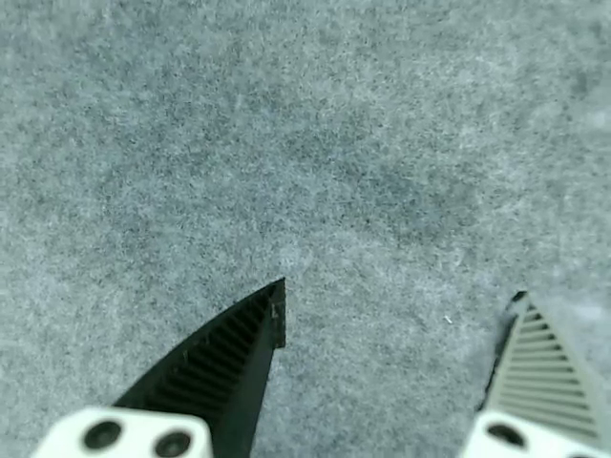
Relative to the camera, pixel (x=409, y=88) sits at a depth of 14.7cm.
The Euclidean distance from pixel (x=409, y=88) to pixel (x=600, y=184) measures 6.8cm.
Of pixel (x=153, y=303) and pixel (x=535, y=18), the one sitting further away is pixel (x=153, y=303).
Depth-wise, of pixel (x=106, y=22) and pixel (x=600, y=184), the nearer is pixel (x=600, y=184).
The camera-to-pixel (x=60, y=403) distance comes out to 18.5cm.
